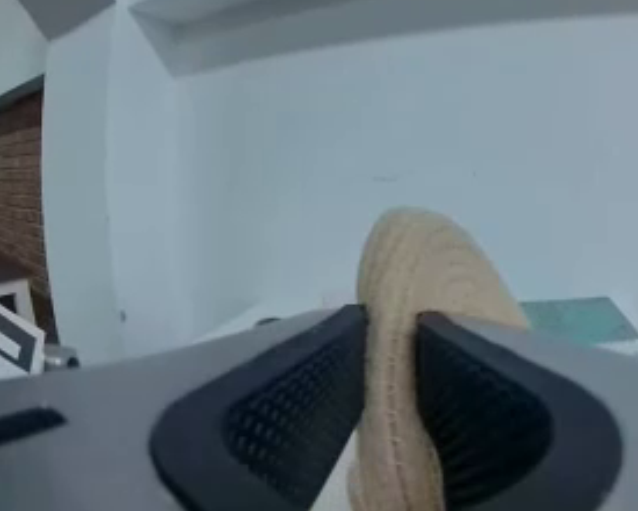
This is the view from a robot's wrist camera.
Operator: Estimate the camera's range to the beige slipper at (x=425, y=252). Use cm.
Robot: That's 12.8 cm.
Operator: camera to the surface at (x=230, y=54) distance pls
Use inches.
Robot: Somewhere near 30.1 in.
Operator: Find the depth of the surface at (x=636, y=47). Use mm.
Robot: Looks like 390 mm.
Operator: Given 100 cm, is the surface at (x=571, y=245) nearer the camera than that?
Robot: yes
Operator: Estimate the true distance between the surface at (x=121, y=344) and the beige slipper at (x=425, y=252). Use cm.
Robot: My estimate is 93.3 cm.
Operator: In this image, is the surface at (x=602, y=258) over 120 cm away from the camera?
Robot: no
